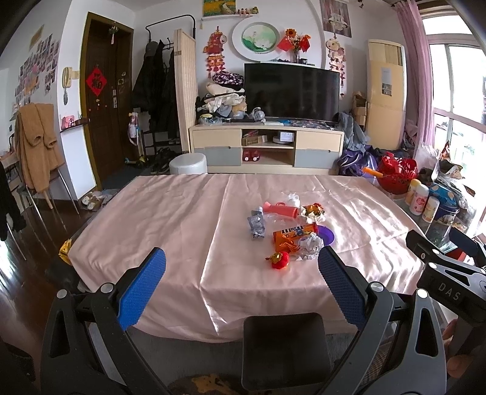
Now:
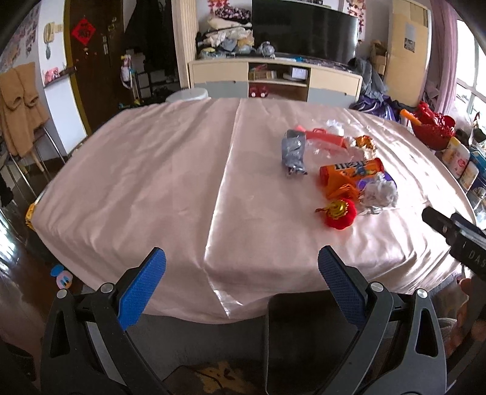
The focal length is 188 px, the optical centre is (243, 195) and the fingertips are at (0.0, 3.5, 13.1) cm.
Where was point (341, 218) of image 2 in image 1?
[278, 262]
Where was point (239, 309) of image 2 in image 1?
[224, 326]
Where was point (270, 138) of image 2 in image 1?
[246, 211]
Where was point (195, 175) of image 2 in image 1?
[196, 238]
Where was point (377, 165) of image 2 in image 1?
[313, 227]
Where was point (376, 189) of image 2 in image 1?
[306, 244]
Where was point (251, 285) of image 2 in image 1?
[227, 302]
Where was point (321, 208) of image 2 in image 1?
[268, 257]
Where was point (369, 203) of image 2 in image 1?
[302, 253]
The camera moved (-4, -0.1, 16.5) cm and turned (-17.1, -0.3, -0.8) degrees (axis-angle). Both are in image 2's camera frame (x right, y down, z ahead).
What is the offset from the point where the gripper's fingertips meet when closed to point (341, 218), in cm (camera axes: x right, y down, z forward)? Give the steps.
Match in image 1: (278, 262)
Lens distortion: too large to triangulate
Depth by eye ≈ 17.8 cm
Right of the camera ≈ 10.3 cm
Down from the camera ≈ 2.4 cm
From the fingertips = (right, down, depth) - fingertips = (10.3, 2.4, 17.8) - (0.0, 3.5, 13.1) = (10.3, -1.1, 4.7) cm
Between the fingers? no
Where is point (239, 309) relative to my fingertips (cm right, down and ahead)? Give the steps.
Match in image 1: (224, 326)
Lens distortion: too large to triangulate
Depth by eye ≈ 27.3 cm
Right of the camera ≈ -0.7 cm
Down from the camera ≈ 19.1 cm
From the fingertips = (right, down, depth) - fingertips = (-0.7, 19.1, 27.3) - (0.0, 3.5, 13.1) = (-0.7, 15.6, 14.2) cm
Between the fingers? no
